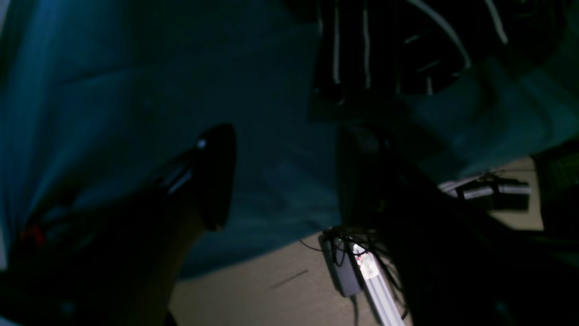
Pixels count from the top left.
depth to the t-shirt near 385,49: 9 inches
camera range to the surface at 129,94: 9 inches
the bench near 112,90 camera range: 9 inches
est. distance the cabled grey box near 344,267 to the surface at 191,26: 36 inches
farthest of the surface at 415,103 and the cabled grey box near 344,267: the cabled grey box near 344,267
the surface at 159,108 depth (from camera): 9 inches
farther one between the surface at 47,199 and the surface at 363,309: the surface at 363,309
